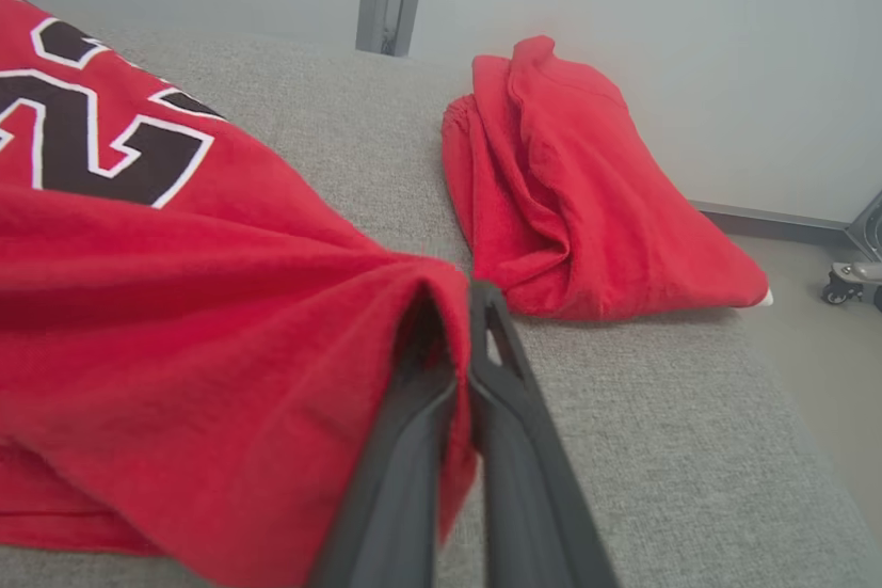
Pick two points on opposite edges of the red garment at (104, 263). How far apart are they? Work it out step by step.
Real size ≈ 14.2 cm
Endpoints: (57, 547), (137, 68)
Size in the image = √((137 - 57)² + (547 - 68)²) = 486 px
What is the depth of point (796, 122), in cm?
83.3
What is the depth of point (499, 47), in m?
0.700
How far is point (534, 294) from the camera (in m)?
0.206
